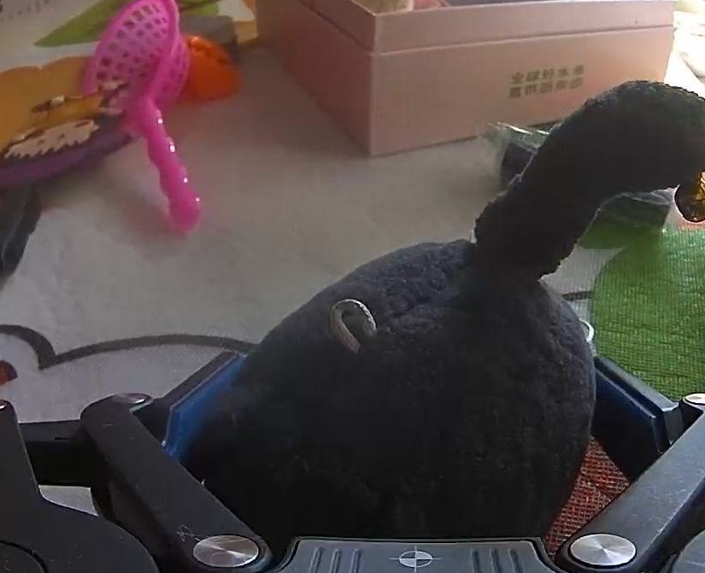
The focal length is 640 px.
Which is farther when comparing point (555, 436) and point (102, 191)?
point (102, 191)

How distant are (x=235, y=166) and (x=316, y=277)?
89 millimetres

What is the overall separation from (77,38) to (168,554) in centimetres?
50.9

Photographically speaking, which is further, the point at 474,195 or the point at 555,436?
the point at 474,195

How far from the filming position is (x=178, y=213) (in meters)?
0.24

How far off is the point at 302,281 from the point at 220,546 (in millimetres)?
159

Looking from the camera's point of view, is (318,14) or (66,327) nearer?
(66,327)

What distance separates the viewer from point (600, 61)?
307mm

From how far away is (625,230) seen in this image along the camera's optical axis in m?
0.25

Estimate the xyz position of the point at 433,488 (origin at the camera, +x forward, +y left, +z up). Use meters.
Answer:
(0.097, -0.012, -0.032)

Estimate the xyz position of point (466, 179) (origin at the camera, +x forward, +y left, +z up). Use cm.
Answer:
(27.6, -5.0, 4.7)

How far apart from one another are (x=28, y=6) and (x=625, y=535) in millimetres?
646

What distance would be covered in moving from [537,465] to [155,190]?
217mm

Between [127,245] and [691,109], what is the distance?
20.9 centimetres

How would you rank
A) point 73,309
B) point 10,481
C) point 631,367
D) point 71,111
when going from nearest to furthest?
point 10,481 < point 631,367 < point 73,309 < point 71,111

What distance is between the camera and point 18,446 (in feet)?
0.27

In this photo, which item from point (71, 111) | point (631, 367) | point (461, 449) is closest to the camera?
point (461, 449)

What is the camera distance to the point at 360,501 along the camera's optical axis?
0.10m

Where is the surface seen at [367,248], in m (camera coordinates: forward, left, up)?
(0.239, -0.006, 0.014)

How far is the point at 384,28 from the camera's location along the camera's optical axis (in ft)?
0.83

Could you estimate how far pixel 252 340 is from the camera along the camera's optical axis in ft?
0.66

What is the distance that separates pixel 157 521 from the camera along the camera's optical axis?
7.1 cm

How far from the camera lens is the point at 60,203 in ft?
0.86
